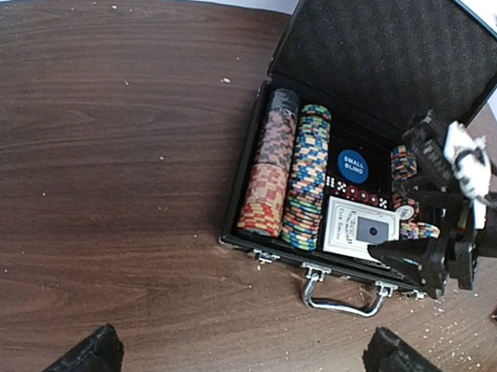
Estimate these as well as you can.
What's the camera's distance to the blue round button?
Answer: Around 38.7 centimetres.
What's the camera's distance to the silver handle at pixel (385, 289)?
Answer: Around 31.7 centimetres.
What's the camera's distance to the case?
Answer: Around 33.3 centimetres.
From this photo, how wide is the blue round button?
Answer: Around 4.8 centimetres.
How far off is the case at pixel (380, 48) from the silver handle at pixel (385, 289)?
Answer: Around 28.5 centimetres.
